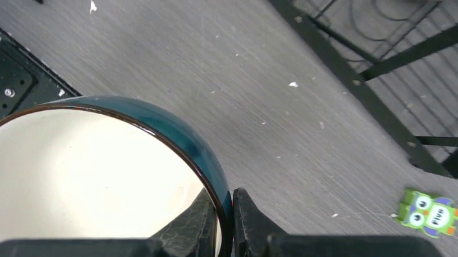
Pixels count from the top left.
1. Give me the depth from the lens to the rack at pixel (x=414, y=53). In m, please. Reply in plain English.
The rack at pixel (x=414, y=53) has a depth from the camera of 0.214 m.
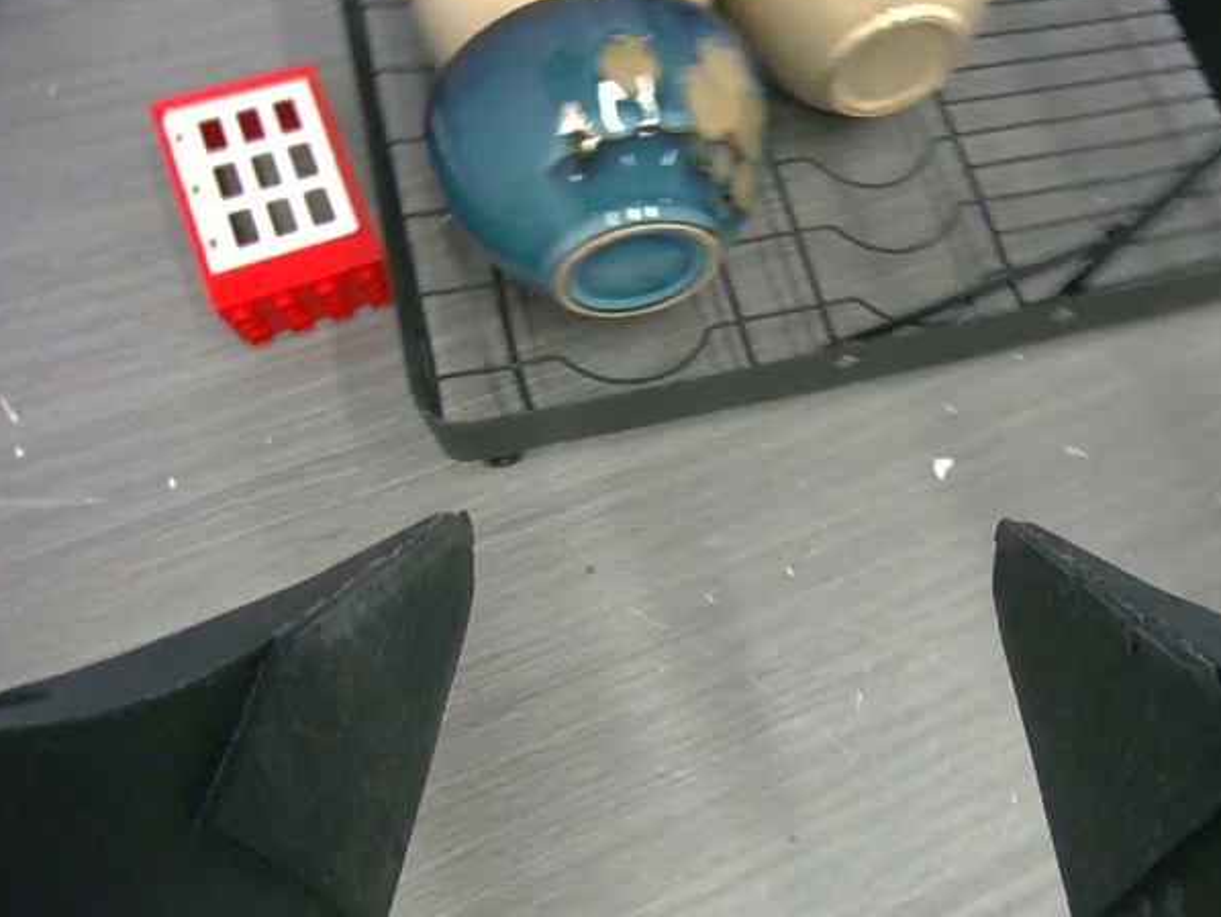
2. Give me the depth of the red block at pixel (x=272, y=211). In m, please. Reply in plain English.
The red block at pixel (x=272, y=211) has a depth from the camera of 0.337 m.
